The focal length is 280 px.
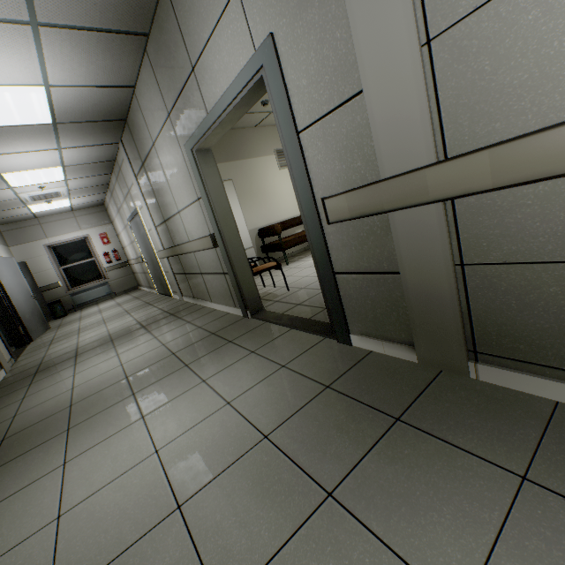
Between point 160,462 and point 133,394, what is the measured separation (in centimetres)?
111

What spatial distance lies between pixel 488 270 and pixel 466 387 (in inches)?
25.0

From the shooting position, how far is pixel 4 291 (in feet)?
20.2

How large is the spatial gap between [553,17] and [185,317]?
468cm

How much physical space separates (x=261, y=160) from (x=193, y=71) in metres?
4.56

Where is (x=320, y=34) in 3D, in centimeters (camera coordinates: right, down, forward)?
(20, -134, 153)

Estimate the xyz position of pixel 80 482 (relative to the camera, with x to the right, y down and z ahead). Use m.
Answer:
(-1.18, 1.17, 1.65)

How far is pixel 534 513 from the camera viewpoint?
0.91m

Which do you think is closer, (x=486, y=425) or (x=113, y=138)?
(x=486, y=425)

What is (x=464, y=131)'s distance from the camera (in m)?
1.19

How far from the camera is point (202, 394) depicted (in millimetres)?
2193

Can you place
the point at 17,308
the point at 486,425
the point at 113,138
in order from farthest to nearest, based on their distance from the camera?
the point at 17,308
the point at 113,138
the point at 486,425

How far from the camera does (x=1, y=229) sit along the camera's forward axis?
8.84 m

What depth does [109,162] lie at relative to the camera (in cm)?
632

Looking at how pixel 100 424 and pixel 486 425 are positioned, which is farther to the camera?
pixel 100 424

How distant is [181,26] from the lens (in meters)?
2.50

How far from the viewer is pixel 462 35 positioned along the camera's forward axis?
108cm

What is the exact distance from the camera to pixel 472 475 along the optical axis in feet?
3.51

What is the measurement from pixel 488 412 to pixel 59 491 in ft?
7.68

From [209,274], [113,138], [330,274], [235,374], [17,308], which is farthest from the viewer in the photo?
[17,308]

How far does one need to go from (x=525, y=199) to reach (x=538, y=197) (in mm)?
37

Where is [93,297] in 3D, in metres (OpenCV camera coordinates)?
(-6.80, 0.52, 10.14)
